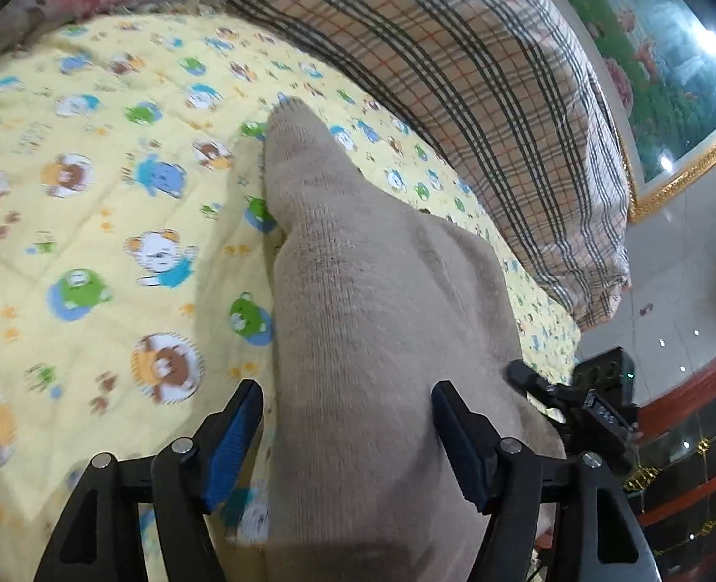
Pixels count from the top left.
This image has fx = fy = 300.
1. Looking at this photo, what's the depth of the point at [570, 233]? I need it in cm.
61.0 centimeters
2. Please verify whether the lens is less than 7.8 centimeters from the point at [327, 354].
no
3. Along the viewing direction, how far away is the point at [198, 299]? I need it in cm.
14.8 centimeters
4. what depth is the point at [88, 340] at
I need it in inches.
3.7 inches
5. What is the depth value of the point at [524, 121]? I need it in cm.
42.3 centimeters
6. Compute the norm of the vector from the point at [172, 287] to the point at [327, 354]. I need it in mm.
93 millimeters
